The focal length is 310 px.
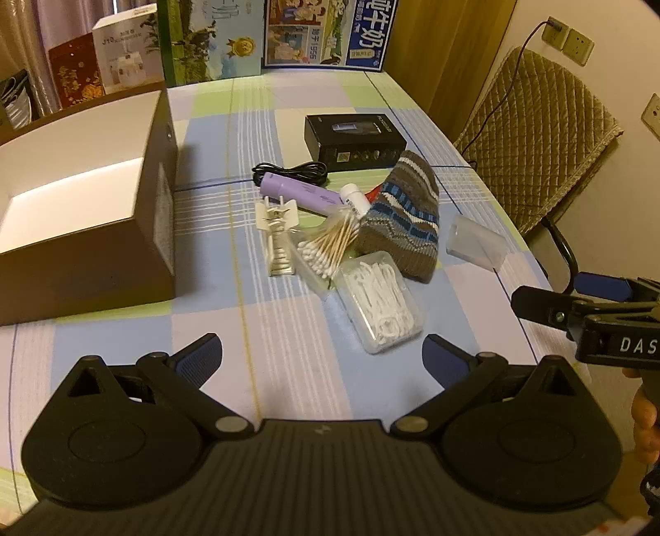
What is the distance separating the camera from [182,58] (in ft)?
1.51

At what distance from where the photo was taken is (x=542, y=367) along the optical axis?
7.2 cm

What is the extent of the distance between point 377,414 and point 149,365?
210 millimetres

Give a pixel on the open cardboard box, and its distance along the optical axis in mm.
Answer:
[83,214], 313 mm

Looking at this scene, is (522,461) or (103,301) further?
(103,301)

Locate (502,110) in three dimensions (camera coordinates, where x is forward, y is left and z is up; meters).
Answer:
(0.732, -0.542, 0.456)

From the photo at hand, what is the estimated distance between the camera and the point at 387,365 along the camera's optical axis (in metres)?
0.27

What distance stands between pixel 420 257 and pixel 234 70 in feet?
1.72

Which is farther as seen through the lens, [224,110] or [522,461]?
[224,110]

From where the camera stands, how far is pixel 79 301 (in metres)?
0.23

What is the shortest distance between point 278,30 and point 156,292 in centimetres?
57.0

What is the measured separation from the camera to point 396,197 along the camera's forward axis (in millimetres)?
327

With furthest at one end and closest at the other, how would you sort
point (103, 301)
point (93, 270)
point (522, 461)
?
1. point (103, 301)
2. point (93, 270)
3. point (522, 461)

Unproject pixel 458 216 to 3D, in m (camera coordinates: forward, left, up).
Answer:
(0.352, -0.167, 0.056)

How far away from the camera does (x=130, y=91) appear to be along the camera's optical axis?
0.948 feet

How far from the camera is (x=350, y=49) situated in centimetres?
56.7

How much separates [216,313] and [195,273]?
5.2 cm

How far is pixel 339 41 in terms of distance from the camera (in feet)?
1.80
